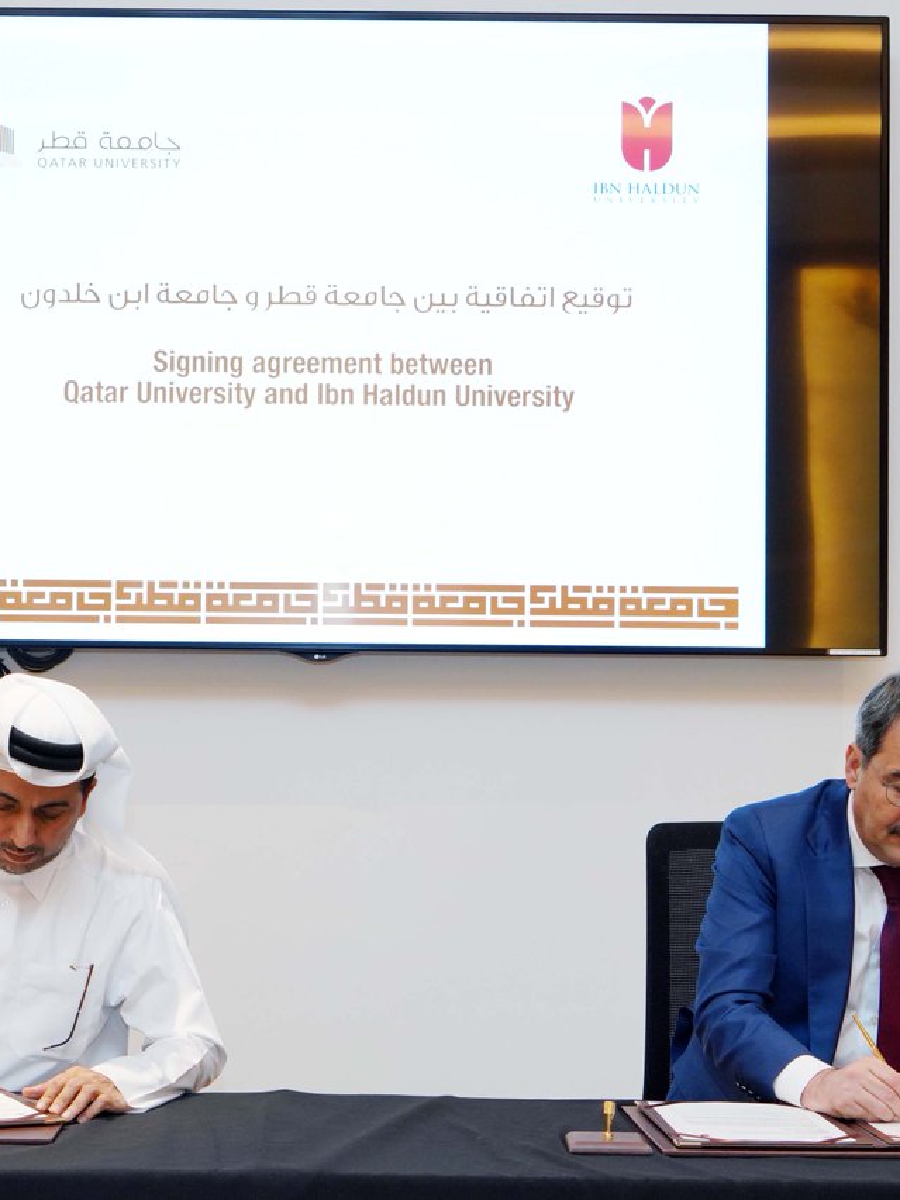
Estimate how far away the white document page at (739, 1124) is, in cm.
219.3
